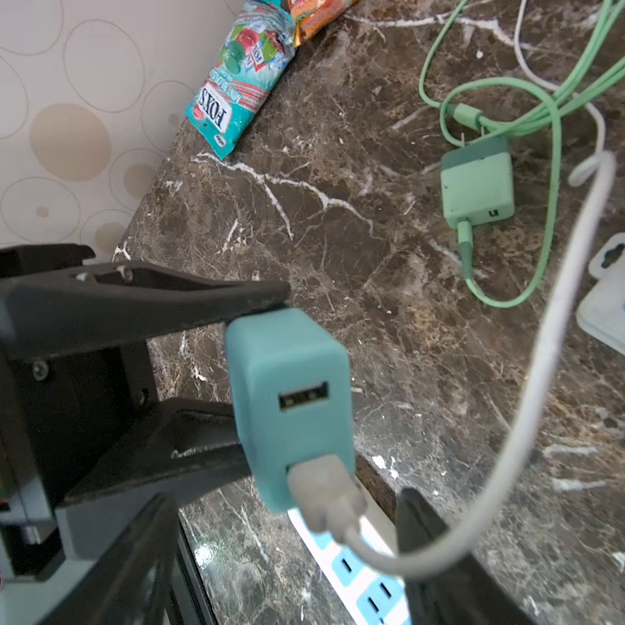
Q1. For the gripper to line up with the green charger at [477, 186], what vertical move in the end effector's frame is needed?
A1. 5.1 cm up

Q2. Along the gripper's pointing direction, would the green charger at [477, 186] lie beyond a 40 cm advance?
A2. no

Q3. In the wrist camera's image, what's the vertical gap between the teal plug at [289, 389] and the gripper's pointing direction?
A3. 3.6 cm up

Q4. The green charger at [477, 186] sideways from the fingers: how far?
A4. 12.7 cm right

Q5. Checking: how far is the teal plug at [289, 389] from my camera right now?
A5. around 8.0 cm

